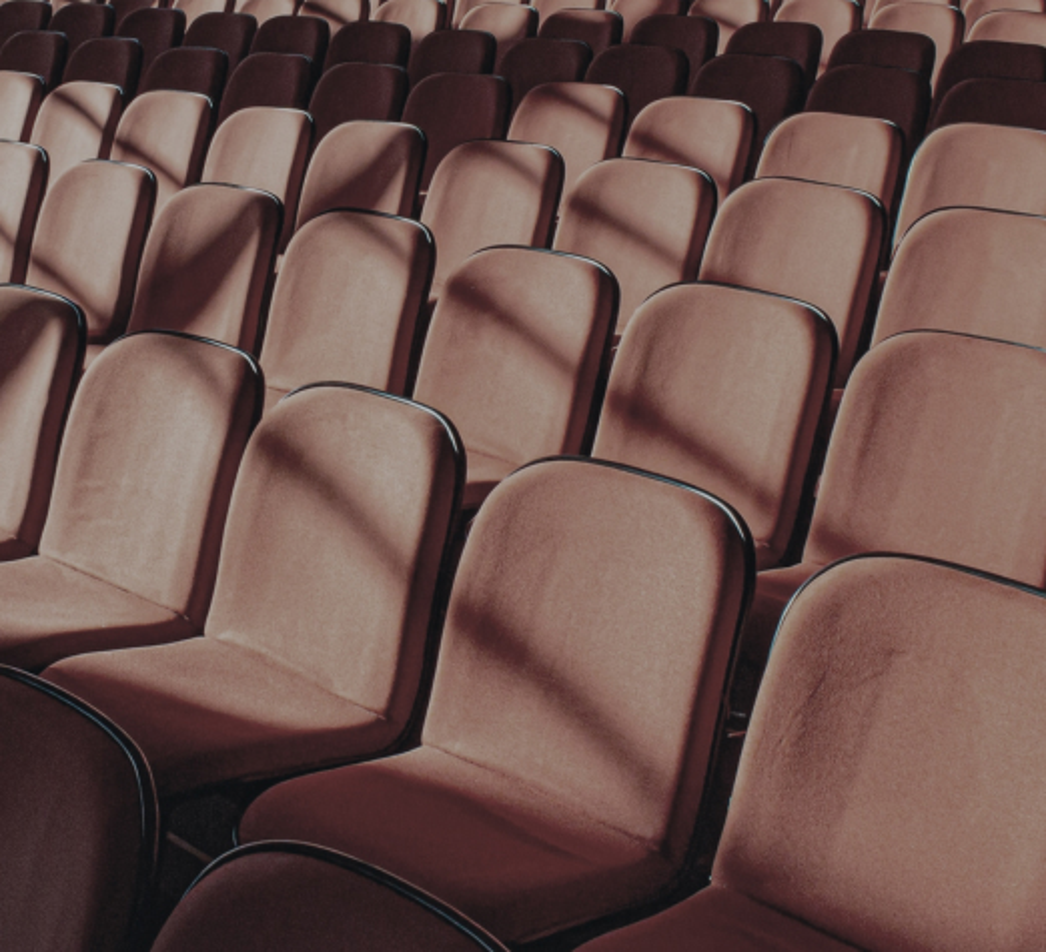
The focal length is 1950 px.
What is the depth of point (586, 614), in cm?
267.2
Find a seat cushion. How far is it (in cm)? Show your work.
Pixel: (465, 840)
Edge pixels: (261, 796), (658, 888)
Apparent size = sqrt((658 - 261)^2 + (888 - 796)^2) = 408 px
True size ≈ 53.0 cm
Depth = focal length * true size / apparent size = 1950 * 53.0 / 408 = 253.3 cm
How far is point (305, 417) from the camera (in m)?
3.06
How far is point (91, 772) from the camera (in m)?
2.15
